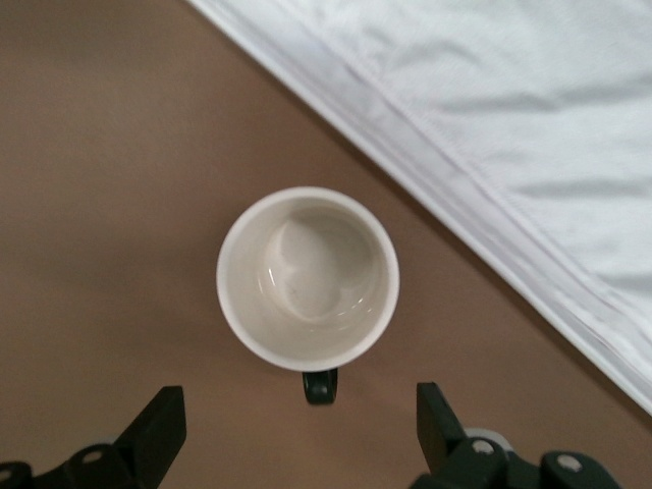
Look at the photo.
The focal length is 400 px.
> What's the hand-relative offset to the cloth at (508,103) (centimeters)?
Right by 13.7 centimeters; up by 14.5 centimeters; forward by 12.4 centimeters.
> how far ahead of the gripper tips is the white mug along its axis
(Unit: centimeters)
11.5 centimeters.
> Is the white mug within 1.1 centimeters of the gripper's line of approach? Write 1 for yes and 0 for no.
0
